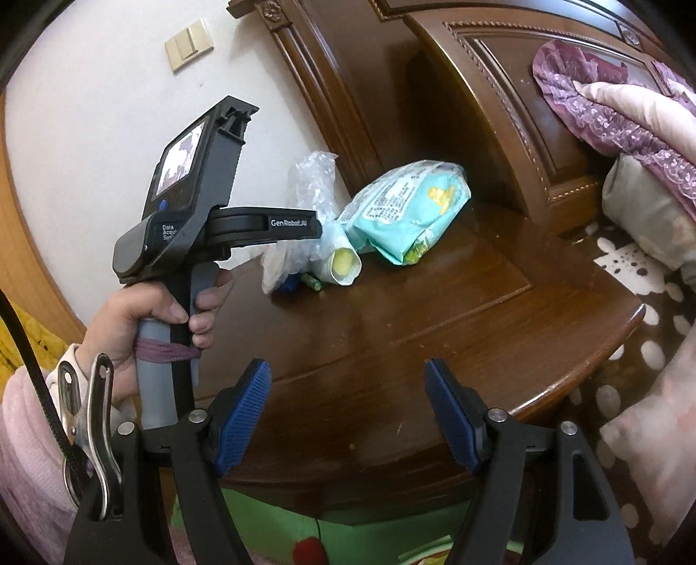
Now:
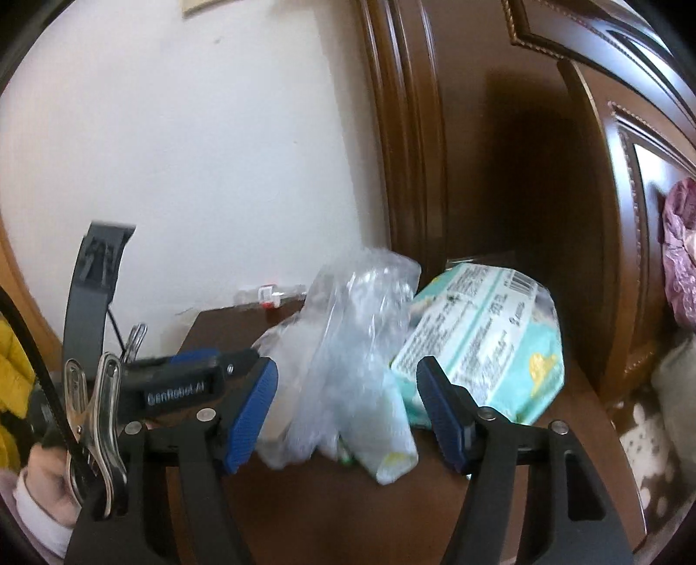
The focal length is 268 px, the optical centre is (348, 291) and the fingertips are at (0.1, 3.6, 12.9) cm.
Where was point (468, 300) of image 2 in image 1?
[385, 179]
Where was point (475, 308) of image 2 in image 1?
[387, 180]
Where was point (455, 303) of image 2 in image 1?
[376, 183]
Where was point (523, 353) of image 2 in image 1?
[422, 189]
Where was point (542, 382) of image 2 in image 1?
[447, 204]
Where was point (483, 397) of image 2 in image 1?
[394, 216]
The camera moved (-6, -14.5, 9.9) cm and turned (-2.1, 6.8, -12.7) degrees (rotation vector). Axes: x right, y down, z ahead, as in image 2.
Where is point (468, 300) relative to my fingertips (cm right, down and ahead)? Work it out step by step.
Match in image 1: (385, 179)
Lens distortion: too large to triangulate
Depth ≈ 20.4 cm
Right of the camera ≈ 9.9 cm
Down from the camera ≈ 0.8 cm
Offset = (right, down, depth) − fingertips = (9.9, 0.8, 20.4) − (0.1, 3.6, 12.9) = (9.8, -2.8, 7.5) cm
Between the fingers? no
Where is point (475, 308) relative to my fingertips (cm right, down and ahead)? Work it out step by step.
Match in image 1: (387, 180)
Lens distortion: too large to triangulate
Depth ≈ 19.6 cm
Right of the camera ≈ 10.1 cm
Down from the camera ≈ 1.4 cm
Offset = (right, down, depth) − fingertips = (10.1, 1.4, 19.6) − (0.1, 3.6, 12.9) = (10.0, -2.2, 6.7) cm
Between the fingers? no
